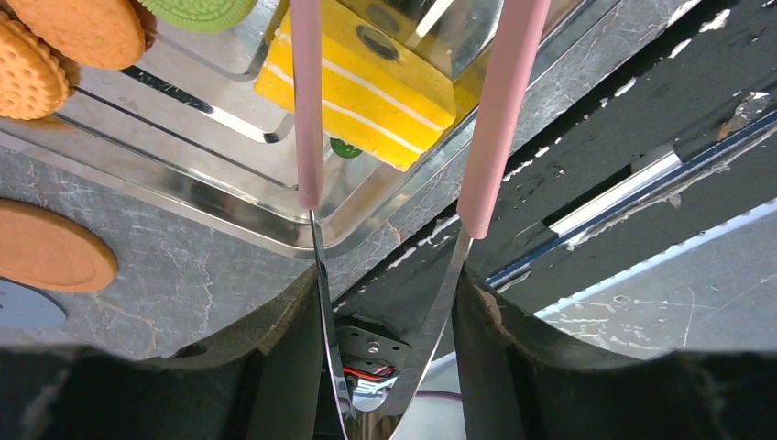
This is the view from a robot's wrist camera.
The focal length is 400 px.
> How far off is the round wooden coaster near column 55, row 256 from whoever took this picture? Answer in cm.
24.7 cm
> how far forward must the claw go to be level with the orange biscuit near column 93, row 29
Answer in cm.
6.1 cm
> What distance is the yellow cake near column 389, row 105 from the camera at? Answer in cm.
13.7 cm
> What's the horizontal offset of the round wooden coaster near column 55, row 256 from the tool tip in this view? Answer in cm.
left by 21.1 cm
